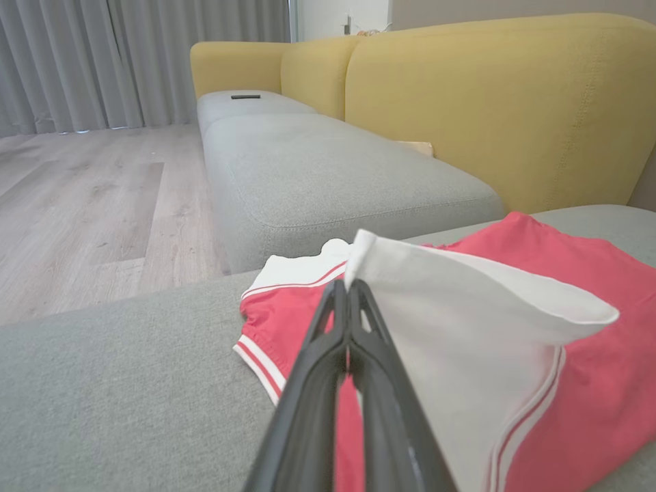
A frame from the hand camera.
camera-to-spot at x=68, y=221 distance - 1.37 meters
Euclidean distance the spot at x=23, y=76 to the spot at x=37, y=28 - 0.39 meters
camera depth of the spot at x=175, y=97 - 3.21 meters
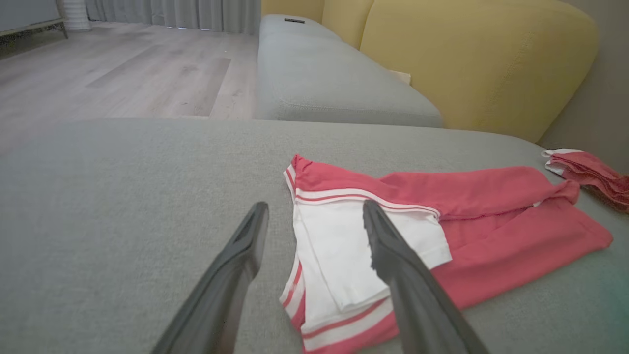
camera-to-spot at x=450, y=104 distance - 0.78 meters
Euclidean distance the spot at x=450, y=104 to the spot at x=147, y=213 - 0.87 meters
camera depth of the spot at x=392, y=143 - 0.42 meters
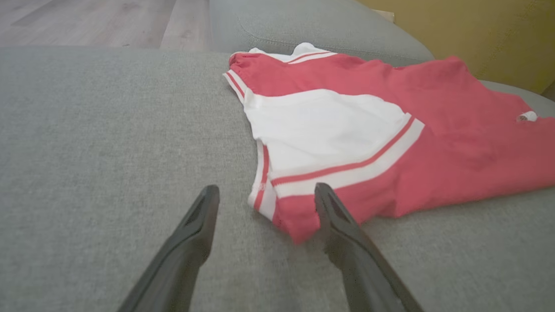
camera-to-spot at x=230, y=303 distance - 0.10 meters
Euclidean distance the spot at x=55, y=41 to the spot at x=361, y=128 - 1.42 meters
camera depth of the spot at x=55, y=41 - 1.02 meters
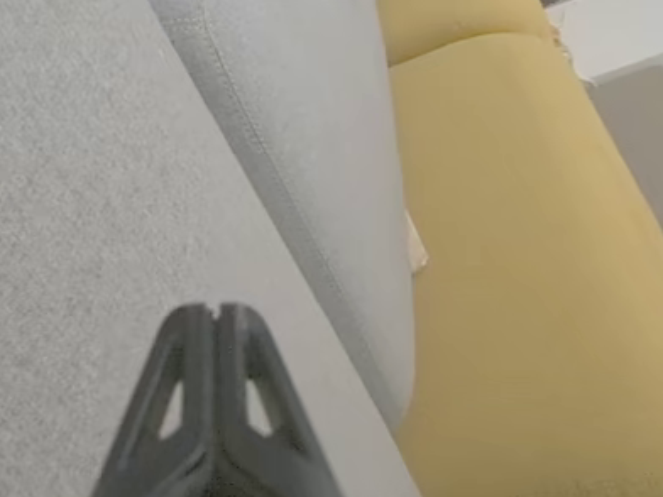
camera-to-spot at x=420, y=200 distance - 1.34 meters
Euclidean distance the spot at x=614, y=183 to the spot at x=10, y=71 - 1.13 meters
camera depth of the spot at x=207, y=0 - 0.65 meters
